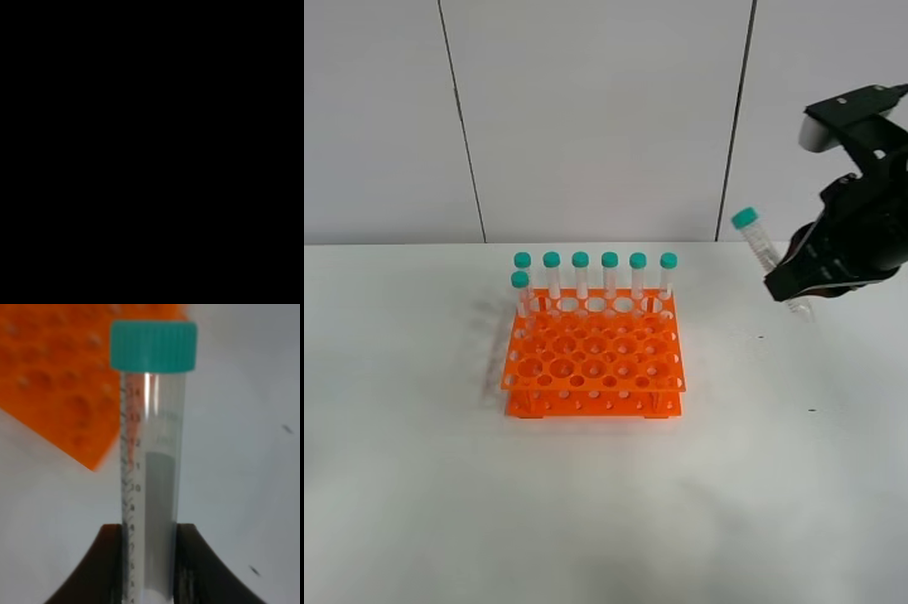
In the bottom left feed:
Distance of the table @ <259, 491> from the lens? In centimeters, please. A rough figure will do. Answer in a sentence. I'd estimate 34 centimeters.
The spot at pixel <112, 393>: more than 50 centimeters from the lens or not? no
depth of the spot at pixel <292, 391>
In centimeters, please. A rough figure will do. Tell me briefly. Depth: 36 centimeters.
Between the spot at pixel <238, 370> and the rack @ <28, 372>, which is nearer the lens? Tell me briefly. the rack @ <28, 372>
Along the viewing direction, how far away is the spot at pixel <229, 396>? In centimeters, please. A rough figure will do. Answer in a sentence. That's 36 centimeters.
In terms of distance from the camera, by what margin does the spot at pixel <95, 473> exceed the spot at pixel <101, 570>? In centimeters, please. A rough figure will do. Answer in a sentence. The spot at pixel <95, 473> is 26 centimeters farther back.
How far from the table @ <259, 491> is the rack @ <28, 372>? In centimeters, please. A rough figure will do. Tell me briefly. Somewhere around 22 centimeters.
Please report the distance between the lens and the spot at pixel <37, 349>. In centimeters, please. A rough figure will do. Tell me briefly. Roughly 30 centimeters from the viewpoint.
